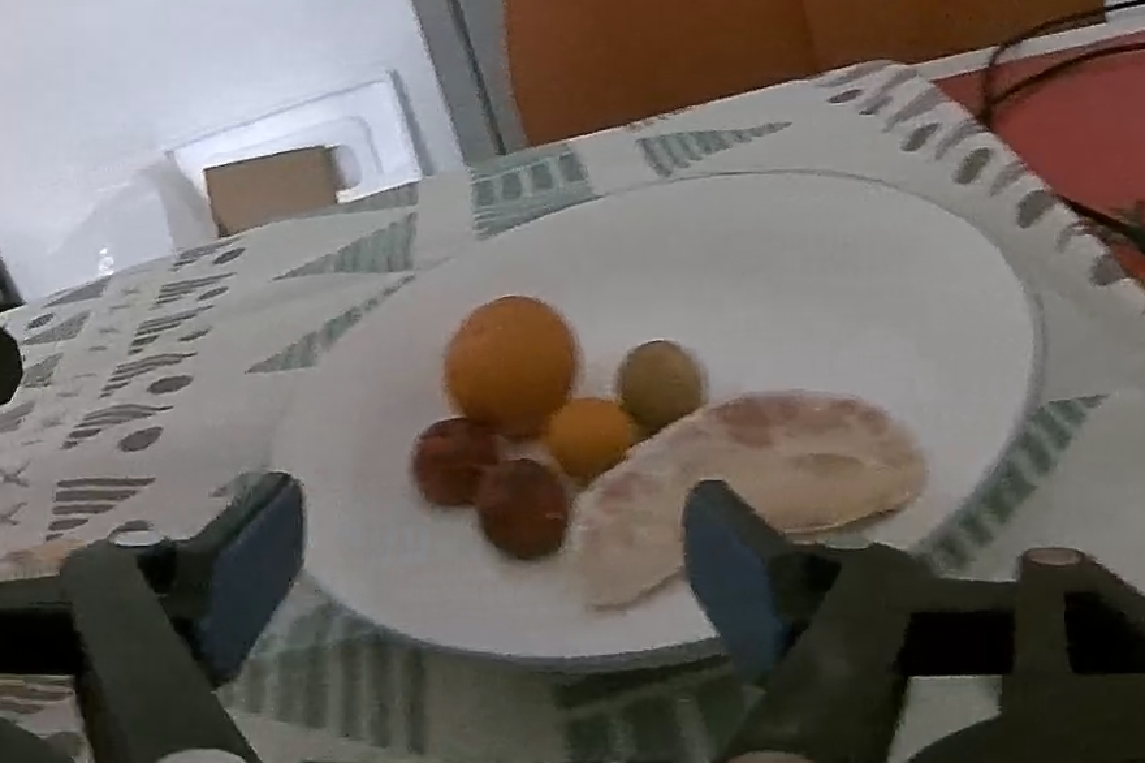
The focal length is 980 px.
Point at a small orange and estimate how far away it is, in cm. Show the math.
Pixel: (514, 350)
Edge pixels: (483, 422), (541, 302)
Size in the image = sqrt((541 - 483)^2 + (422 - 302)^2) = 133 px
True size: about 3.8 cm
Depth = focal length * true size / size in the image = 980 * 3.8 / 133 = 28.0 cm
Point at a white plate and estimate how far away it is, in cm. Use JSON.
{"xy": [796, 280], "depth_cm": 29.1}
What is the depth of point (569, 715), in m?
0.197
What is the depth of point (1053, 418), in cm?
22.1
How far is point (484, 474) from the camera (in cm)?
26.3
